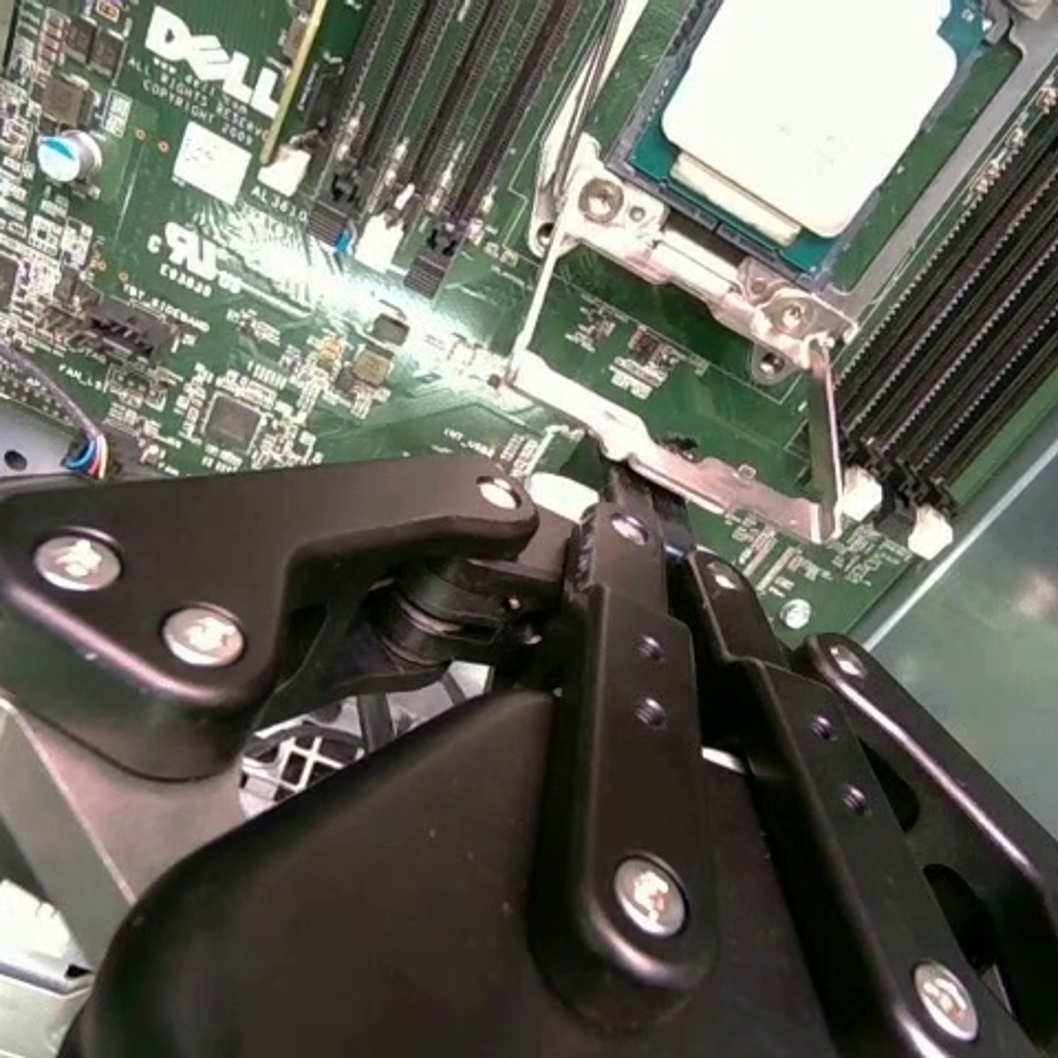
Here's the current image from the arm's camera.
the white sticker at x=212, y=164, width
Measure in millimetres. The breadth of the white sticker at x=212, y=164 is about 13mm.
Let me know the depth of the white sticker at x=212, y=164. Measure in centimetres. The white sticker at x=212, y=164 appears at a camera distance of 17.5cm.
